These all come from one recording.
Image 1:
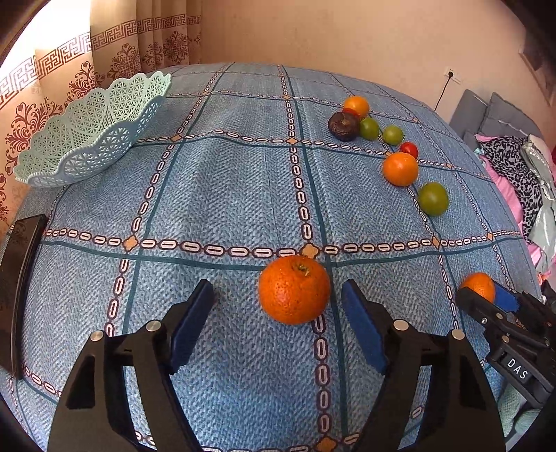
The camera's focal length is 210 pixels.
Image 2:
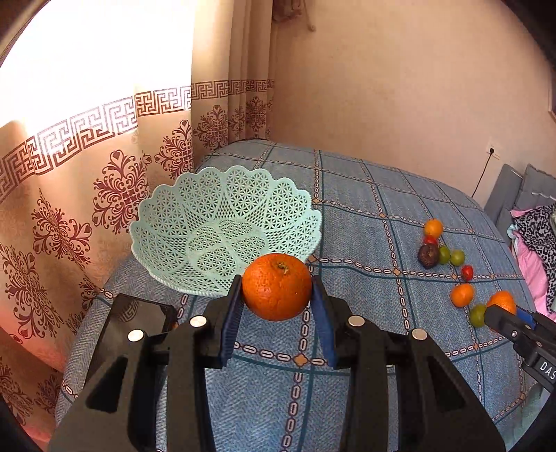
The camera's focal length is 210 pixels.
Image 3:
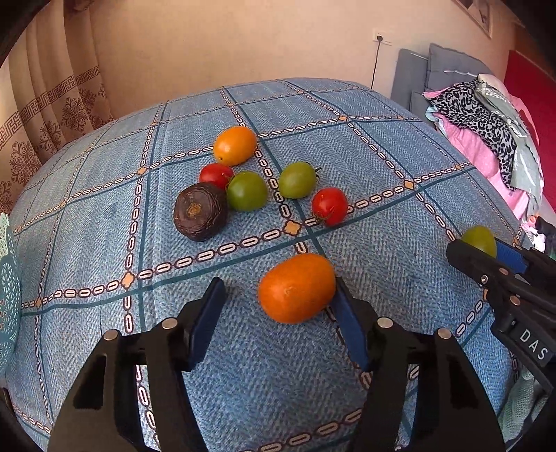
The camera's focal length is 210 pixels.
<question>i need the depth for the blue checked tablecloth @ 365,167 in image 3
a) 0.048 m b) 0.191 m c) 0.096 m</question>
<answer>b</answer>
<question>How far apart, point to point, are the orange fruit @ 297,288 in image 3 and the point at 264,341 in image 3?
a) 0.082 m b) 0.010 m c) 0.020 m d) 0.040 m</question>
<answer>d</answer>
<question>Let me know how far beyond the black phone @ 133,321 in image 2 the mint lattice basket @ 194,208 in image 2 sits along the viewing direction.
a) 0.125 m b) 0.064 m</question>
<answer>a</answer>
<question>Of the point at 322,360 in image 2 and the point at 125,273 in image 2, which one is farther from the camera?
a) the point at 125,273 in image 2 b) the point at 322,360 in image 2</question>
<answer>a</answer>
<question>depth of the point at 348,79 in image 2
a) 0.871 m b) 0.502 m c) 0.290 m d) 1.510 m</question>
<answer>a</answer>
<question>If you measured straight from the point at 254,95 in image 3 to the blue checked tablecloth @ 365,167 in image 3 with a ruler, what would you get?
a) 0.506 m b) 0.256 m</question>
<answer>b</answer>
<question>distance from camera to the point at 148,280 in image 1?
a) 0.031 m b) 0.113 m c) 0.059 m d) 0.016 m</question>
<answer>b</answer>
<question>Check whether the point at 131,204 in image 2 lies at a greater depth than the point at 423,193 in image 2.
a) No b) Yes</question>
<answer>a</answer>
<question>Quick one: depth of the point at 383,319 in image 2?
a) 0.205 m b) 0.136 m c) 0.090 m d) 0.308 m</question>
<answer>a</answer>
